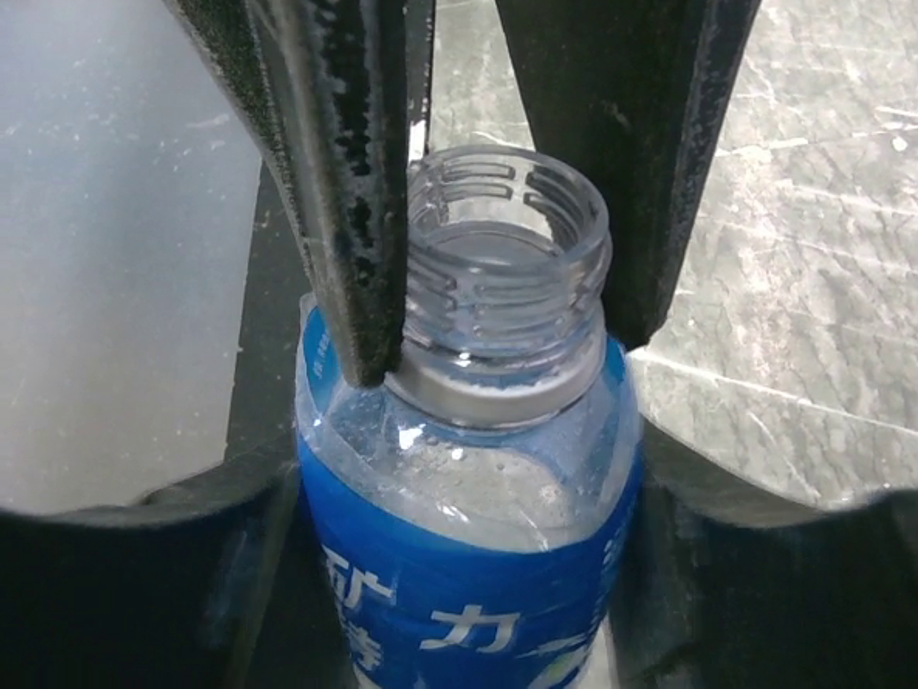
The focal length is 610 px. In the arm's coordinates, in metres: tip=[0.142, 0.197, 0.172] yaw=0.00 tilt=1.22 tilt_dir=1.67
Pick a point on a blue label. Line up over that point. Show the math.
Blue label: pixel (438, 612)
Going straight down, the gripper lands at: (586, 455)
Offset right in the image ~ 0.011 m (measured in the arm's xy plane; from this camera angle, the point appears left of the landing spot)
Offset up in the image ~ -0.043 m
Image right, in the arm's axes = (cos(yaw), sin(yaw)) = (cos(0.00), sin(0.00)) = (1.000, 0.000)
Image up, in the arm's axes = (-sin(yaw), cos(yaw)) = (0.000, 1.000)
Move = offset right * image right + offset up * image up = 0.011 * (1.000, 0.000) + (-0.043) * (0.000, 1.000) = (0.011, -0.043) m
Goal = tip + move = (0.142, 0.197) + (0.011, -0.043) = (0.153, 0.154) m
Distance to move = sqrt(0.011**2 + (-0.043)**2) = 0.044 m
Lined up already (within 0.02 m)? 0.044 >= 0.02, so no
